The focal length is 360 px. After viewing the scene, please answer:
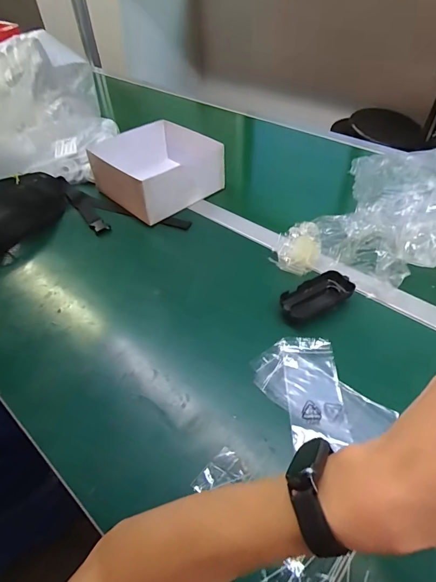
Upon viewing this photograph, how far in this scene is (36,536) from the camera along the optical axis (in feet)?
2.980

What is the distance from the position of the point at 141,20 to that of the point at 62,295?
1558 millimetres

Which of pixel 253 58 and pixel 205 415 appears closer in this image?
pixel 205 415

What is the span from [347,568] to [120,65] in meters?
1.760

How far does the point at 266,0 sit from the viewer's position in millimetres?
1805

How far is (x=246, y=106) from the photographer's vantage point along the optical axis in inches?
82.04

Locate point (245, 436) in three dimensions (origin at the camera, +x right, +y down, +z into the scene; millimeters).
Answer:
(31, 163, 405)

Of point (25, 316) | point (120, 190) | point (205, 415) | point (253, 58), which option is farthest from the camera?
point (253, 58)

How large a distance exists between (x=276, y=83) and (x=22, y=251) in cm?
189.5

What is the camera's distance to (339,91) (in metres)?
1.984

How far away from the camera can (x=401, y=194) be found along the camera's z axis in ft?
1.748

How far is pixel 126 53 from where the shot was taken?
155.6 cm

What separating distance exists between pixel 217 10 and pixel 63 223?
5.621 ft

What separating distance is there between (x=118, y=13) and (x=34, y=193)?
1.250 metres

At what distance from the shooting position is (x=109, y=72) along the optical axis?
1.473m

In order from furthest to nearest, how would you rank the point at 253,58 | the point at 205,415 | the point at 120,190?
the point at 253,58 > the point at 120,190 > the point at 205,415

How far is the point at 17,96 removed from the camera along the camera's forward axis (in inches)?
34.65

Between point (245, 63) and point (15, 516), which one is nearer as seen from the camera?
point (15, 516)

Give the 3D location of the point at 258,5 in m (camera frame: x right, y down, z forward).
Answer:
(0.206, -1.440, 1.822)

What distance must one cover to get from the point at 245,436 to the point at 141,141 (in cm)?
66.5

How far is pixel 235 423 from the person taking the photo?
41.6 centimetres

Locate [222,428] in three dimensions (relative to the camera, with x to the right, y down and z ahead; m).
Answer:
(0.005, 0.158, 0.413)
